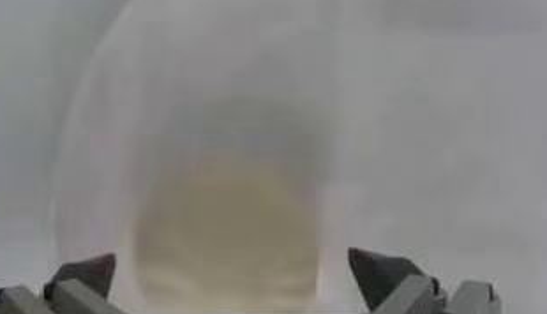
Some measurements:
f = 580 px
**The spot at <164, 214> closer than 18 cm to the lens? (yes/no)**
no

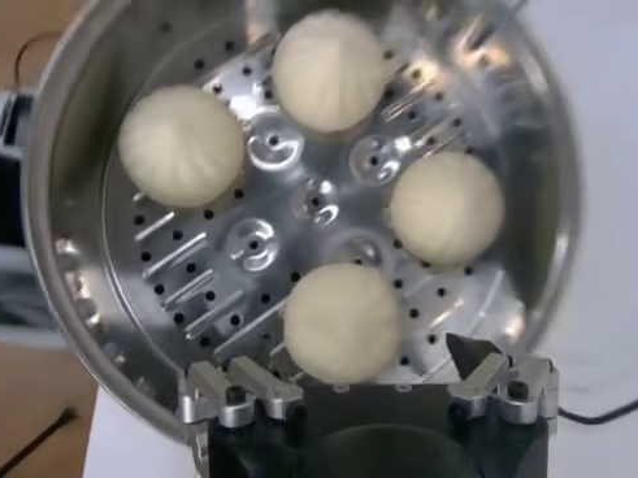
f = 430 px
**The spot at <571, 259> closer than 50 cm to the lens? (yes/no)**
yes

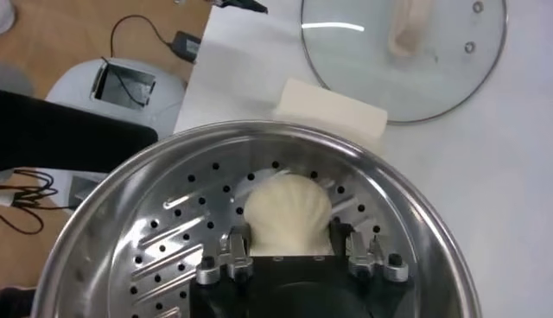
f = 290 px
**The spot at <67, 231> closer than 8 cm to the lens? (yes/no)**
no

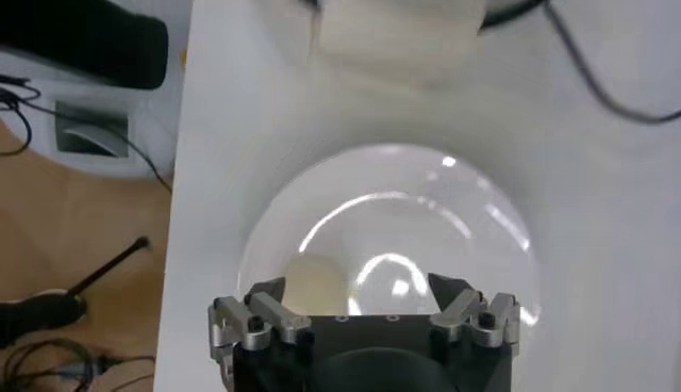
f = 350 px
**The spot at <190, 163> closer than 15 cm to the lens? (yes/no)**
no

